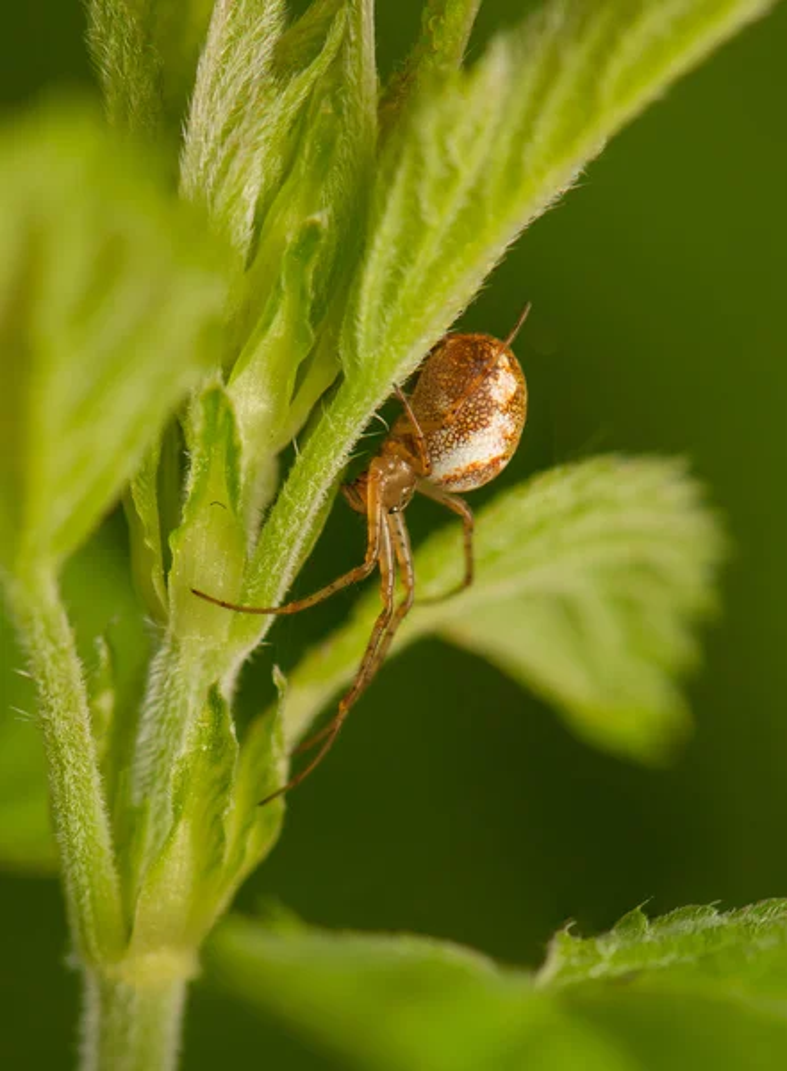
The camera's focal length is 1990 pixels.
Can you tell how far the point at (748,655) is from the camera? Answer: It's roughly 7.1 centimetres from the lens.
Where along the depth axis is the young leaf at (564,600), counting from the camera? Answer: Maybe 5.3 centimetres.
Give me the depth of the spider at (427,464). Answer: Estimated at 4.8 centimetres.
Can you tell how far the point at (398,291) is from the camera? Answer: Estimated at 3.4 centimetres.
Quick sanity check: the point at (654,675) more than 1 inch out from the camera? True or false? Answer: True
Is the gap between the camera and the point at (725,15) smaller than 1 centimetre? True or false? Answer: False
